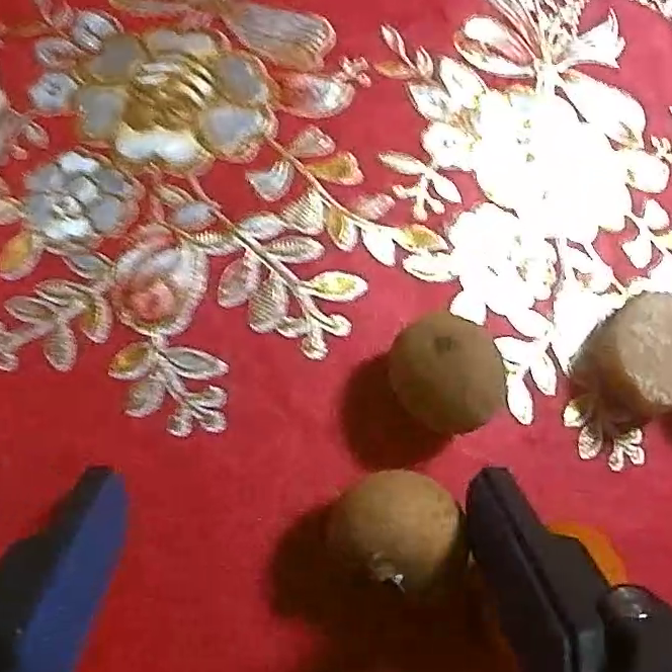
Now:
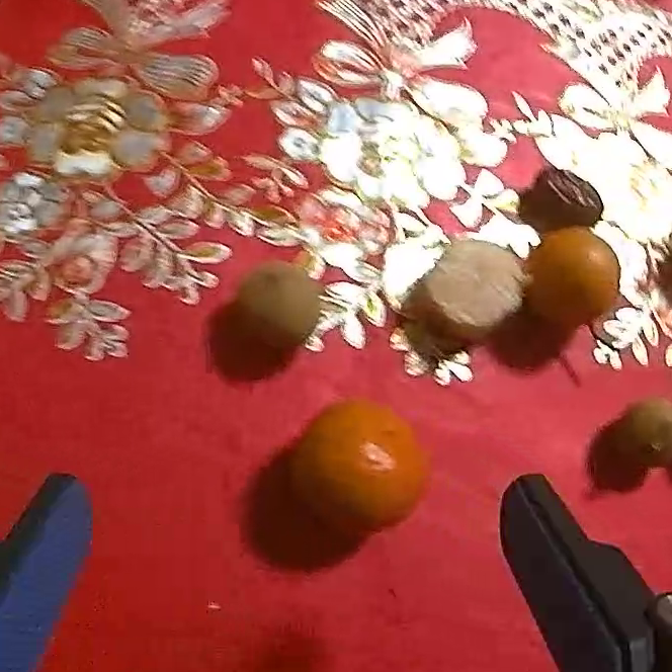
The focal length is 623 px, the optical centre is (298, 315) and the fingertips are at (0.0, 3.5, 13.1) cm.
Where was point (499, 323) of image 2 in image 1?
out of view
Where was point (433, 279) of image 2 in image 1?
[625, 344]
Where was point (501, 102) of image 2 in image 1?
[658, 116]
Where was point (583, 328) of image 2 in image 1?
out of view
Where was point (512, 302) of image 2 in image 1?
out of view
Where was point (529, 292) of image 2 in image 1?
out of view
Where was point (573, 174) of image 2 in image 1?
out of view
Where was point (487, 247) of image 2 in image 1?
out of view
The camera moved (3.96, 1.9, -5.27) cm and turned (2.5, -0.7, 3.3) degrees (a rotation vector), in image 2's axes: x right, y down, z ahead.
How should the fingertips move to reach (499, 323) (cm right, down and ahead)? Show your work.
In image 1: out of view, so can't triangulate
Depth by eye ≈ 18.6 cm
Right of the camera ≈ 6.2 cm
Down from the camera ≈ 0.2 cm
Offset = (right, down, depth) − fingertips = (6.2, 0.2, 18.6) − (0.0, 3.5, 13.1) = (6.2, -3.3, 5.5) cm
Between the fingers? no
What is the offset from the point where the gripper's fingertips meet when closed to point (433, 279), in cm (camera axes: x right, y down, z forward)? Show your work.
In image 1: (625, 344)
Lens distortion: too large to triangulate
Depth by eye ≈ 18.7 cm
Right of the camera = (x − centre x) × depth / focal length = (433 − 298) × 18.7 / 623 = 4.1 cm
Down from the camera = (y − centre y) × depth / focal length = (279 − 315) × 18.7 / 623 = -1.1 cm
Offset = (right, down, depth) − fingertips = (4.1, -1.1, 18.7) − (0.0, 3.5, 13.1) = (4.1, -4.6, 5.6) cm
Between the fingers? no
